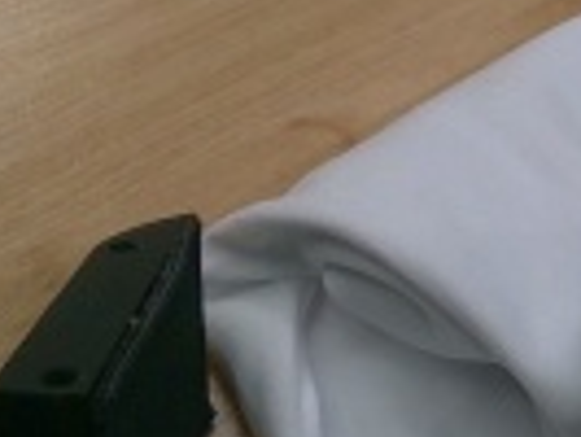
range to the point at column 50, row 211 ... 0.121 meters
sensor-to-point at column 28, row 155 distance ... 0.125 meters
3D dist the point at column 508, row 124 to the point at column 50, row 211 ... 0.057 meters
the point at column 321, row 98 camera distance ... 0.134 meters
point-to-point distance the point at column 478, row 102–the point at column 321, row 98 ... 0.032 meters
